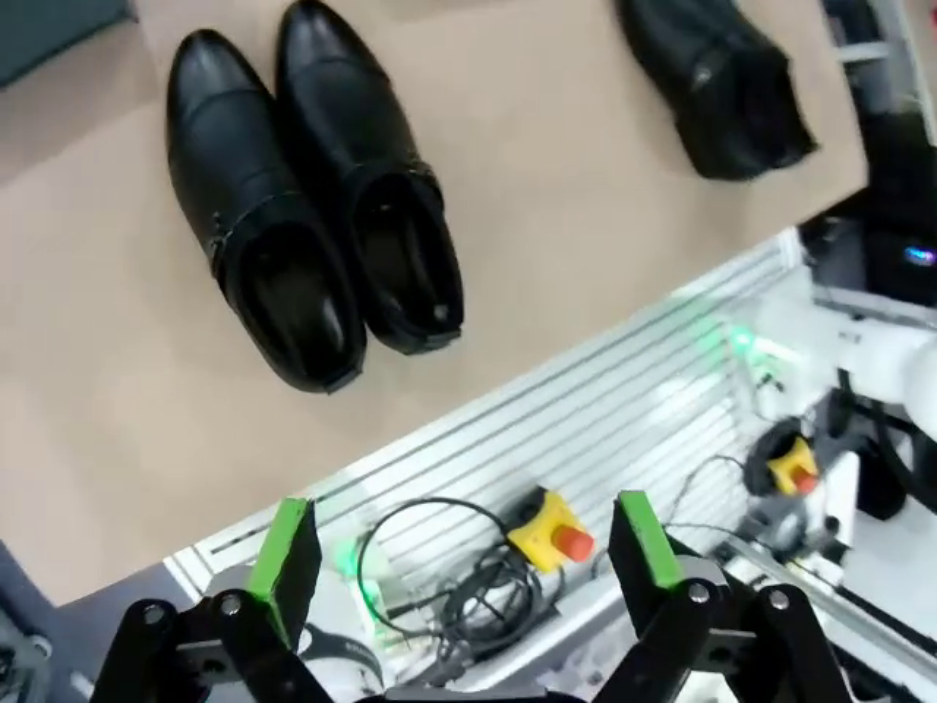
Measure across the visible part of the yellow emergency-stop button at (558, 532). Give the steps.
Physical size ≈ 8.0 cm
Endpoints: (530, 563), (574, 516)
Apparent size = √((574 − 530)² + (563 − 516)²) = 64 px
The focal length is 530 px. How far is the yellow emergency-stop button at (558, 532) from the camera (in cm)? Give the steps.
Distance = focal length × physical size ÷ apparent size = 530 × 8.0 ÷ 64 = 66.2 cm
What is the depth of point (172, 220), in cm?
34.1
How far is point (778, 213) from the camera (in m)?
0.57
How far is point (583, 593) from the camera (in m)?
0.72
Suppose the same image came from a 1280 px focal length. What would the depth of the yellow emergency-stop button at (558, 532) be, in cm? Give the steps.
Distance = focal length × physical size ÷ apparent size = 1280 × 8.0 ÷ 64 = 160.0 cm
